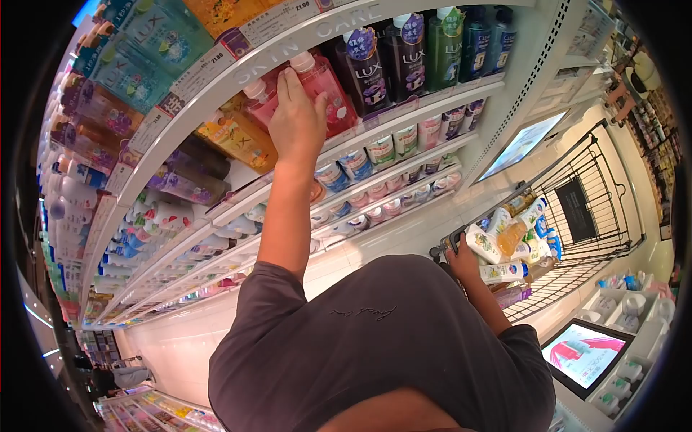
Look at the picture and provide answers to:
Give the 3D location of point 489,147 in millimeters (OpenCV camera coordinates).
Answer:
(520, -252, 695)

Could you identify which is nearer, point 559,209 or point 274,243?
point 274,243

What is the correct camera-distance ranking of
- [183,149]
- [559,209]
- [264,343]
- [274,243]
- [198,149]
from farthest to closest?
[559,209] → [198,149] → [183,149] → [274,243] → [264,343]

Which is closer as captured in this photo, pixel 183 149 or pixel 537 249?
pixel 183 149

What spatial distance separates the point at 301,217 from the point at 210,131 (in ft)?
0.727

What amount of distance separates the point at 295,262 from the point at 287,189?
118 mm

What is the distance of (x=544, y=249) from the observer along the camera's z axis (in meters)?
0.751

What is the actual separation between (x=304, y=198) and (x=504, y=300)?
29.54 inches

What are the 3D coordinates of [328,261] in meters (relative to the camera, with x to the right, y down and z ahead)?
(-0.168, 0.332, 1.514)

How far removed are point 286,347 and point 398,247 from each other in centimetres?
124.4

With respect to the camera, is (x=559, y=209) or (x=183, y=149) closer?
(x=183, y=149)

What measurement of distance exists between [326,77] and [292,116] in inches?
4.30

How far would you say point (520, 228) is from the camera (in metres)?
0.718

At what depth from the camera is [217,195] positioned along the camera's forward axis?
507mm

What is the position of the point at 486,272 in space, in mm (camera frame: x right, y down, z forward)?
(471, 208, 657)

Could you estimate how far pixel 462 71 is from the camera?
1.299ft

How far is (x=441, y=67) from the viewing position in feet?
1.200

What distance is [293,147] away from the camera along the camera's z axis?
290mm

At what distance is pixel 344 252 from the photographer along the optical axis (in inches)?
58.59

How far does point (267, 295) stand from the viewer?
277 millimetres

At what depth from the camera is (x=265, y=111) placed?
1.077ft

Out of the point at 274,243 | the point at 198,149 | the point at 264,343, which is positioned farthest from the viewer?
the point at 198,149

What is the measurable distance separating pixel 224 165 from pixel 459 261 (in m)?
0.694
